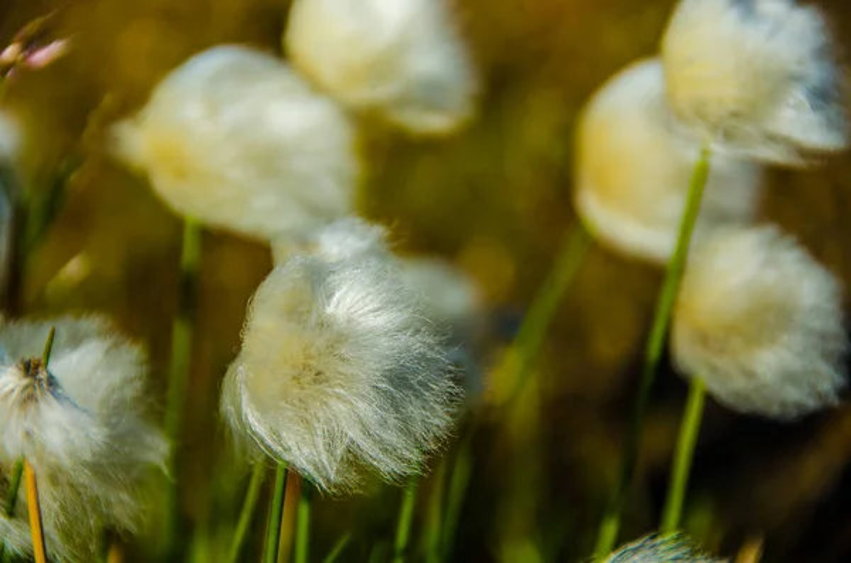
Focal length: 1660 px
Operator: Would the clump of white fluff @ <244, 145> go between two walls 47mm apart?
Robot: yep
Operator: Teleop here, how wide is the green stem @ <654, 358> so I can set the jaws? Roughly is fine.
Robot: about 2mm
